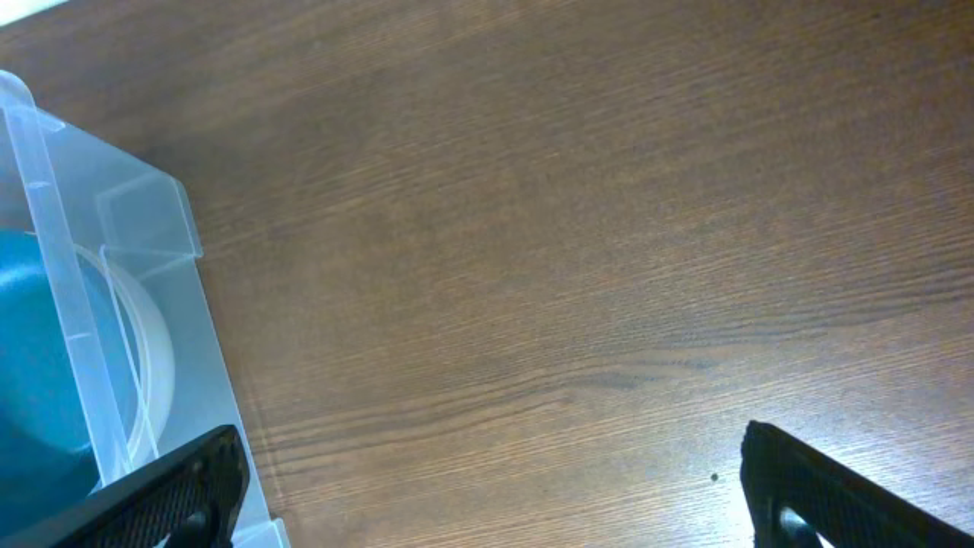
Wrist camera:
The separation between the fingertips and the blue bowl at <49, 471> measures 41.0 cm.
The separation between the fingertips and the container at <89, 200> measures 31.4 cm.
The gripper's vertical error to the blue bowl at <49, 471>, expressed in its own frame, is 20.0 cm down.
